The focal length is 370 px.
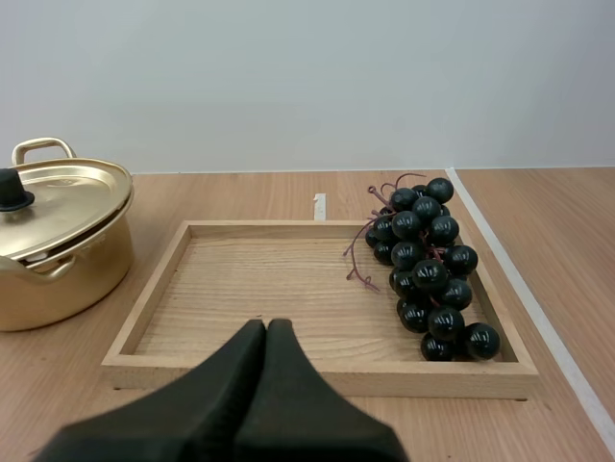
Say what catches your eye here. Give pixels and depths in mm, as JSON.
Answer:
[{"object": "wooden tray", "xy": [241, 288], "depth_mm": 301}, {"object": "pot", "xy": [57, 242], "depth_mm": 244}]

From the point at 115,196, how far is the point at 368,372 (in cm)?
23.3

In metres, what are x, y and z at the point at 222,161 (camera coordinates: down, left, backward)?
(-0.095, 0.113, -0.481)

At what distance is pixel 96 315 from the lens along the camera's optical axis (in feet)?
0.96

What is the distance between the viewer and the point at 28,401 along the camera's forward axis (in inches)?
9.22

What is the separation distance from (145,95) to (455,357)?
421 millimetres

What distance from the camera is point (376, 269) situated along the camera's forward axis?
0.31m

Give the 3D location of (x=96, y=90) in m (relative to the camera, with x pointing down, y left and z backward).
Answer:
(-0.168, 0.249, -0.431)

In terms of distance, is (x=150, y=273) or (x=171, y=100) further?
(x=171, y=100)

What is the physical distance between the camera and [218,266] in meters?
0.32

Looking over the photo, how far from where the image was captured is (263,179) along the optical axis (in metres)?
0.47

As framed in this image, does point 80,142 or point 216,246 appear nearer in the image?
point 216,246

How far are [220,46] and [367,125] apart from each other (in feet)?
0.61

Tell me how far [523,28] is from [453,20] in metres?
0.07

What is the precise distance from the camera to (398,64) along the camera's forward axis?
40.3 centimetres

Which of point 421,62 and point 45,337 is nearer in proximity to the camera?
point 45,337

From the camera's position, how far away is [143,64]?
41.1cm

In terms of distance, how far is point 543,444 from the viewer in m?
0.20
